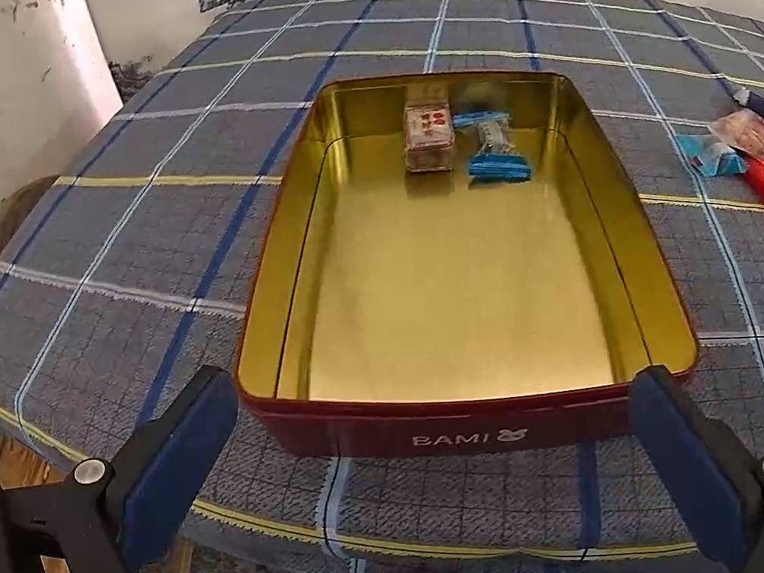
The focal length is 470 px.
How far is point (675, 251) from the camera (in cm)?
25.6
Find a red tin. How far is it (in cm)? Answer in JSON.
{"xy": [468, 433], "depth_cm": 16.3}
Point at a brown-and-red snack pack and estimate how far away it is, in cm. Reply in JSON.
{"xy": [429, 140], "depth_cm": 30.0}
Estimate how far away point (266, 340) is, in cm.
19.0
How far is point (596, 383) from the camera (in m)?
0.201
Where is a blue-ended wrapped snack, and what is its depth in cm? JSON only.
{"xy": [497, 151], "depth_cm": 30.2}
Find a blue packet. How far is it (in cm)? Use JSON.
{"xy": [711, 157], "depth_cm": 28.8}
